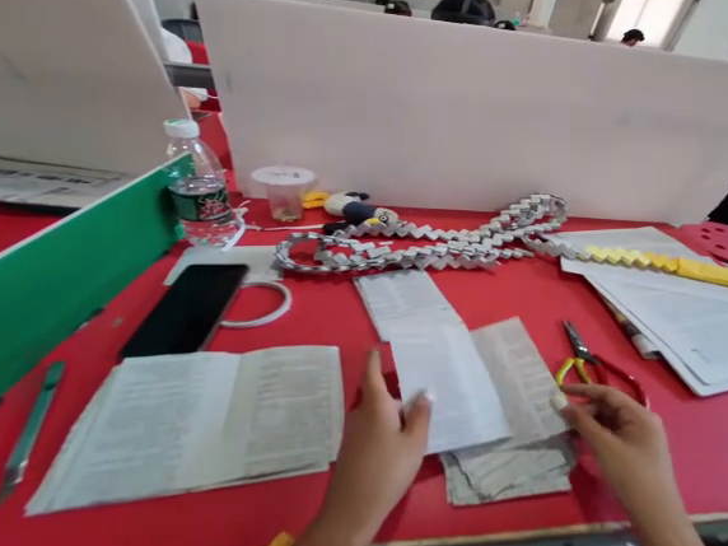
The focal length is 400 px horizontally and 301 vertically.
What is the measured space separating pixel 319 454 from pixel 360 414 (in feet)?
0.28

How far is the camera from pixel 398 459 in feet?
0.97

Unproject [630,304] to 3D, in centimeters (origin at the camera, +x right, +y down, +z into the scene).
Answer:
(36.3, 6.1, 49.7)

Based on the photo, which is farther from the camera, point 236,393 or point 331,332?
point 331,332

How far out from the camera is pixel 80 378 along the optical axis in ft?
1.49

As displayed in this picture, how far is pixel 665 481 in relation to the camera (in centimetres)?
27.8

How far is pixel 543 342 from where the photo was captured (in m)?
0.46

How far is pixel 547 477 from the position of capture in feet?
1.13

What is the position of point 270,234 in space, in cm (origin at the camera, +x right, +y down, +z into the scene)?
(-13.6, -8.2, 65.2)

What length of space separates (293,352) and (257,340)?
49 millimetres

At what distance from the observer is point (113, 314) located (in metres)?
0.52

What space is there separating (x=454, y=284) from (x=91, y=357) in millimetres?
391

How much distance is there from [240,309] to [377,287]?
0.525 ft

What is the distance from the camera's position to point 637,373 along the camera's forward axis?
41.9cm

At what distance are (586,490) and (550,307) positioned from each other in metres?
0.25

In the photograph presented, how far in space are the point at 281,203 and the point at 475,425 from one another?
0.51 meters

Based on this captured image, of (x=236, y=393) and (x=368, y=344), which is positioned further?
(x=368, y=344)

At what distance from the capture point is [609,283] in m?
0.53

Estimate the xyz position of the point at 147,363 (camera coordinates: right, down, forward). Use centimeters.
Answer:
(-19.0, 10.3, 44.6)

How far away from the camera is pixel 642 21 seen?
3.50 m
